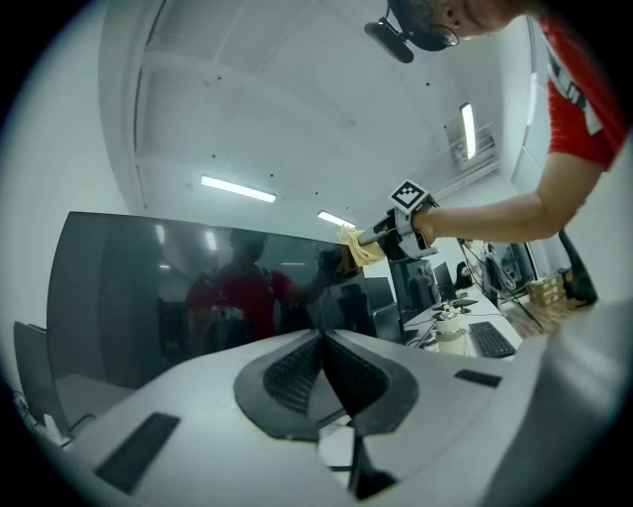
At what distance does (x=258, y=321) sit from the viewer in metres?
0.209

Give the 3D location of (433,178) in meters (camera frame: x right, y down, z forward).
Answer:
(3.005, -1.925, 3.066)

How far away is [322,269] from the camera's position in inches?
12.11

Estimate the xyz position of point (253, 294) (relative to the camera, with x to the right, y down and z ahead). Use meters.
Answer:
(-0.100, 0.065, 0.218)

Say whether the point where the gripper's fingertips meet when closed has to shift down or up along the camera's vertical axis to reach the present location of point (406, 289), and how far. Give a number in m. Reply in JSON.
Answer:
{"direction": "down", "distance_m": 0.085}

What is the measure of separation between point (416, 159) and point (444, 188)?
1.061m

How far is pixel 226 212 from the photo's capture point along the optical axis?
10.059 feet

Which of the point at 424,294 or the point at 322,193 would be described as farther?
the point at 322,193

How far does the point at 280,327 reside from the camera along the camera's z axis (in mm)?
225

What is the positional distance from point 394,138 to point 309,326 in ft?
10.682

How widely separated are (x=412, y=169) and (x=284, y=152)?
2.796m

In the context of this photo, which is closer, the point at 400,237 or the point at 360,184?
the point at 400,237

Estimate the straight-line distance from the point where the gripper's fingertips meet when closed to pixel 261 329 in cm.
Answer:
15.0

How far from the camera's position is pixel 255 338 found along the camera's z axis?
197 mm

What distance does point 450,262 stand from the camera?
8.984 ft

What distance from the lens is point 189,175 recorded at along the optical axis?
81.20 inches

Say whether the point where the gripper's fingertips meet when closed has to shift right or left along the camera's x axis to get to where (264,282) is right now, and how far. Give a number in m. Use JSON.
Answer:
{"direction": "left", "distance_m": 0.095}

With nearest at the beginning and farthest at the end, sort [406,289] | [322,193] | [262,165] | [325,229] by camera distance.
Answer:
[406,289], [262,165], [322,193], [325,229]

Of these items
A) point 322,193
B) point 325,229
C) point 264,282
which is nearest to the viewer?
point 264,282

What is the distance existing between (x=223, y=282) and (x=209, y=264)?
33mm

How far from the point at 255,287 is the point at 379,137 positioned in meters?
3.086

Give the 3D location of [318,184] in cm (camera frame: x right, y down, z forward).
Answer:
(2.4, -146.6, 304.1)

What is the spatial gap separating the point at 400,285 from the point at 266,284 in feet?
1.500

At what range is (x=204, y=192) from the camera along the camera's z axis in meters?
2.476

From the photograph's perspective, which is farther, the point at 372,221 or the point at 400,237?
the point at 372,221

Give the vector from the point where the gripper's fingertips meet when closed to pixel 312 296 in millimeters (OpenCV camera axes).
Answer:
(-19, 30, 167)

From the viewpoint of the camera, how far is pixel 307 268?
28.6 centimetres
